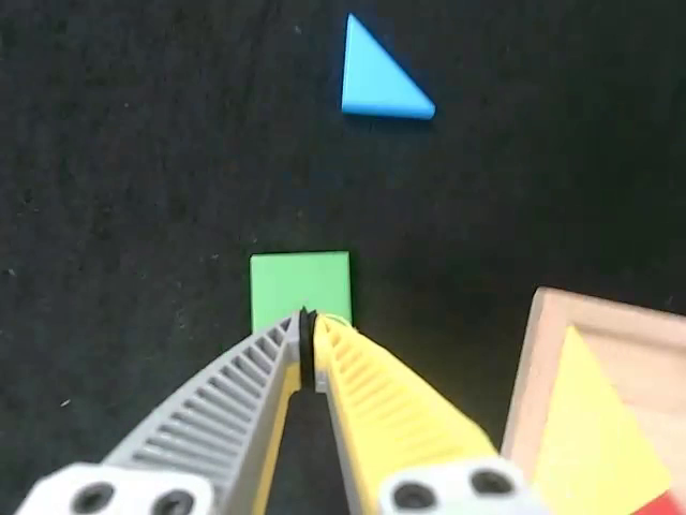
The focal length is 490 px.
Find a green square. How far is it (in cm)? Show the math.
Pixel: (300, 283)
Opposite edges: (250, 293), (349, 289)
Apparent size = √((349 - 250)² + (293 - 289)²) = 99 px
Real size ≈ 3.5 cm
Distance = focal length · real size / apparent size = 490 · 3.5 / 99 = 17.3 cm
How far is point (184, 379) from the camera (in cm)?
18.1
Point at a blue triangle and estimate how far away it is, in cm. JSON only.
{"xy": [379, 81], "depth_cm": 17.5}
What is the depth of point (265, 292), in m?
0.173
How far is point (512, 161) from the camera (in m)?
0.183
